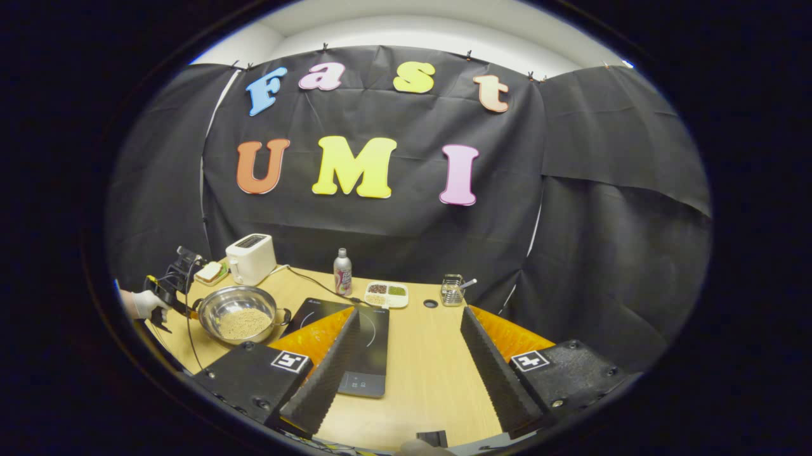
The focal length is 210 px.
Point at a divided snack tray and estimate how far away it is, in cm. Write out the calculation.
Location: (382, 296)
Opposite edges: (365, 293), (408, 296)
Span in pixels = √((408 − 365)² + (296 − 293)²) = 43 px
Actual span ≈ 15.8 cm
Distance from the camera = focal length × actual span / span in pixels = 210 × 15.8 / 43 = 77.2 cm
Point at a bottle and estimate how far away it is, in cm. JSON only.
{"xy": [342, 266], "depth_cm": 66.7}
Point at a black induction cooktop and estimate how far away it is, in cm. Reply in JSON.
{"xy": [365, 375], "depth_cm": 32.9}
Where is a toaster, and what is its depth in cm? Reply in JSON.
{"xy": [249, 254], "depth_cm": 58.3}
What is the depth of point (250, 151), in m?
0.726
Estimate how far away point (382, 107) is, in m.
0.792
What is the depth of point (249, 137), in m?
0.705
